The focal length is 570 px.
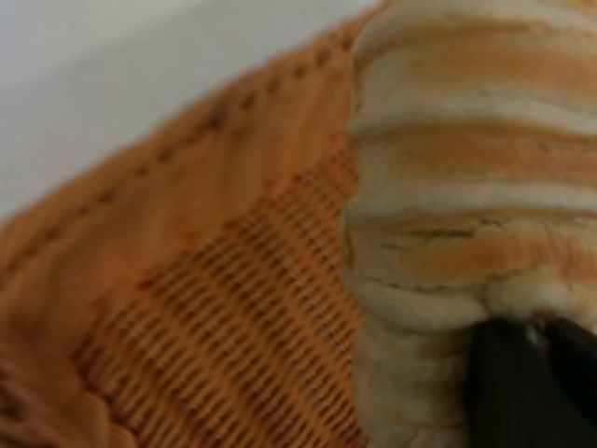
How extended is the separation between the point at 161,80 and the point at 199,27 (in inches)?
1.60

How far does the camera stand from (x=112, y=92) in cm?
27.7

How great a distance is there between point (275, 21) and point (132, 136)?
117mm

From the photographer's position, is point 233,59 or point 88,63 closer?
point 88,63

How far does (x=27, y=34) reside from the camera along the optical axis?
26.3cm

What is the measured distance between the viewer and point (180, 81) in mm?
297

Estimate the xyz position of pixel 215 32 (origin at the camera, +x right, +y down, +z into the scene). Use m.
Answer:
(-0.048, -0.108, 0.314)

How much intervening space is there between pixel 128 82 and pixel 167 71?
2.2cm

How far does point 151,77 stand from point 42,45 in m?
0.05

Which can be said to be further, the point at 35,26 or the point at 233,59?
the point at 233,59

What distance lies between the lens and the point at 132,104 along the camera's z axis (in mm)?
281

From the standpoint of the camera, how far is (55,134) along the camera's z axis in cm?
26.0

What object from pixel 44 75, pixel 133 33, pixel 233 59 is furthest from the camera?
pixel 233 59

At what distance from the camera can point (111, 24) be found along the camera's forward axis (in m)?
0.28

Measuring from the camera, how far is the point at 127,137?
276 millimetres

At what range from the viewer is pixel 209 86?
30.4 centimetres

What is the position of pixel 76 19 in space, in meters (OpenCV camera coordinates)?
(-0.110, -0.102, 0.277)
